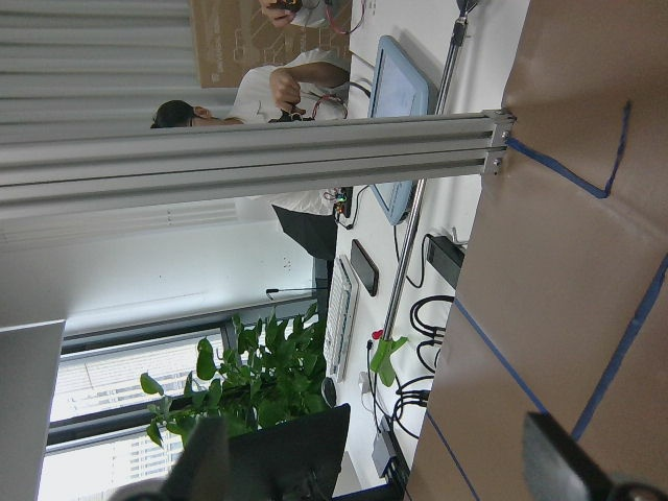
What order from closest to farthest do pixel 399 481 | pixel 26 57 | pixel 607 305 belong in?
pixel 607 305 → pixel 399 481 → pixel 26 57

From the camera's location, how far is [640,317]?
0.40 meters

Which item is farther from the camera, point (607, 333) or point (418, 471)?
point (418, 471)

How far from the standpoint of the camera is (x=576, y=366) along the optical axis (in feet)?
1.57

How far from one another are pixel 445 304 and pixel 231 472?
56.4 cm

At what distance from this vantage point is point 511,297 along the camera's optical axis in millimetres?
559

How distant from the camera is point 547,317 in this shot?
507 mm

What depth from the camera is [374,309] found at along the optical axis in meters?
1.19

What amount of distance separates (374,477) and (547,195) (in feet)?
3.61

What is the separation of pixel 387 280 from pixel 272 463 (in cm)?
46.1

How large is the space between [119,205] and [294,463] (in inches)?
31.98

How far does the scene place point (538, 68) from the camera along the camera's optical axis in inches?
18.59

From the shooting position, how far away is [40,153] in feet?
1.27

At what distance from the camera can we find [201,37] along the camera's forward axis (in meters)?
2.59

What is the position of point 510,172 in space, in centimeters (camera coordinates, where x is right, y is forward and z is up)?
(19.0, 52.9, 8.5)

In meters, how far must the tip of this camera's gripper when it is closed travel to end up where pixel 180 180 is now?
0.33

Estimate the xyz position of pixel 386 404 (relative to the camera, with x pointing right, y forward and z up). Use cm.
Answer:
(12.2, 117.2, -37.2)

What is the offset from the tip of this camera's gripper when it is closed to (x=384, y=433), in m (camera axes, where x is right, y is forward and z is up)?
(0.105, 1.014, -0.386)

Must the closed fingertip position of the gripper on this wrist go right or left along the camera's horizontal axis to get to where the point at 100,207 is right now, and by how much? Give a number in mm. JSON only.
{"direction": "left", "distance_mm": 216}

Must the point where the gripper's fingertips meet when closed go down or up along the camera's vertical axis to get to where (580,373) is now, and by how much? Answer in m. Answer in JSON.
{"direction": "down", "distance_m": 0.062}

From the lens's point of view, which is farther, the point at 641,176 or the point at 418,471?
the point at 418,471

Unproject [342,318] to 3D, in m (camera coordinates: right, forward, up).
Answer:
(0.019, 1.364, -0.192)

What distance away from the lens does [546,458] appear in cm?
12.8

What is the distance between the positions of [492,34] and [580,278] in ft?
1.21

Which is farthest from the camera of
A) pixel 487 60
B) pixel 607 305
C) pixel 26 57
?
pixel 26 57

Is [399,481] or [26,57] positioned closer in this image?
[399,481]

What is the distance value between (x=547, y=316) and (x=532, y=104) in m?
0.22
